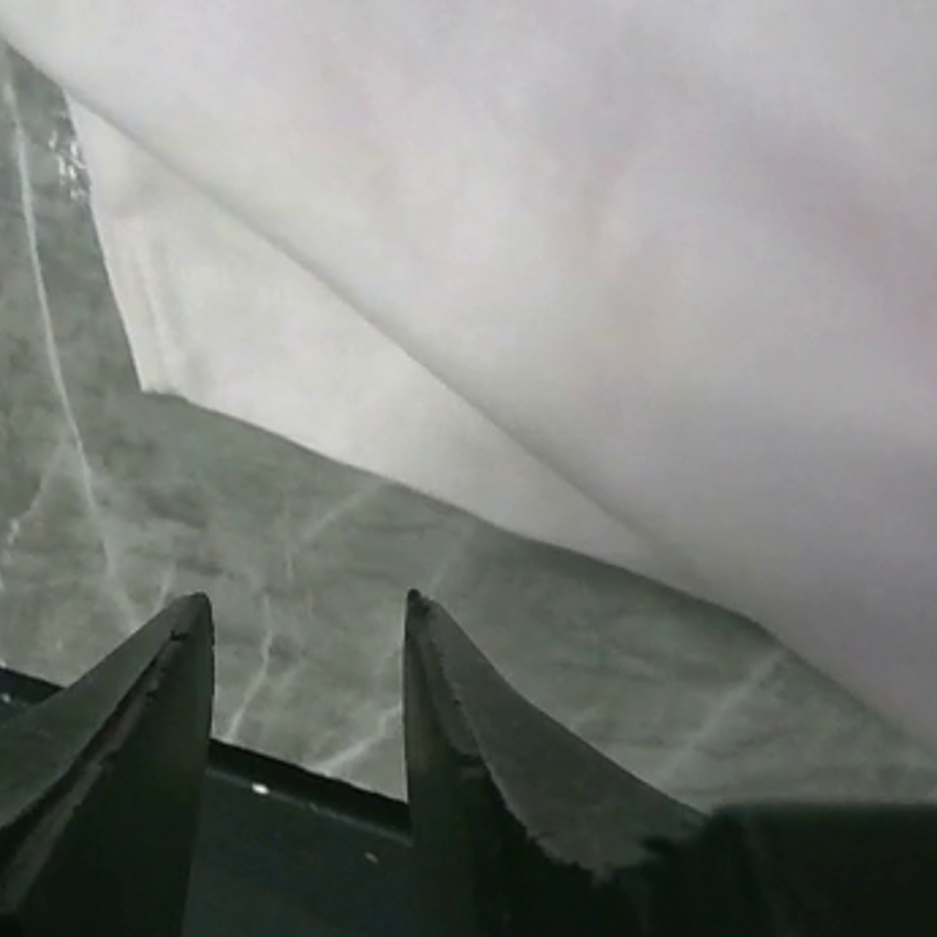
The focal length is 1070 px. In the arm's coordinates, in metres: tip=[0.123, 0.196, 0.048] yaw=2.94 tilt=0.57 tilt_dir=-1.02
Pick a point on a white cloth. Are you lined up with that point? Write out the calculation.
White cloth: pixel (750, 180)
Going straight down, the gripper lands at: (408, 503)
Error right in the picture ≈ 0.047 m
Error up in the picture ≈ 0.059 m
Picture right, in the arm's axes = (cos(yaw), sin(yaw)) = (cos(2.94), sin(2.94)) = (-0.980, 0.200)
Picture up, in the arm's axes = (-sin(yaw), cos(yaw)) = (-0.200, -0.980)
Move = error right × picture right + error up × picture up = 0.047 × (-0.980, 0.200) + 0.059 × (-0.200, -0.980) = (-0.058, -0.048) m
New position = tip + move = (0.123, 0.196) + (-0.058, -0.048) = (0.065, 0.148) m
Length of the move = √((-0.058)² + (-0.048)²) = 0.075 m
Lined up (within 0.02 m)? 0.075 ≥ 0.02, so no
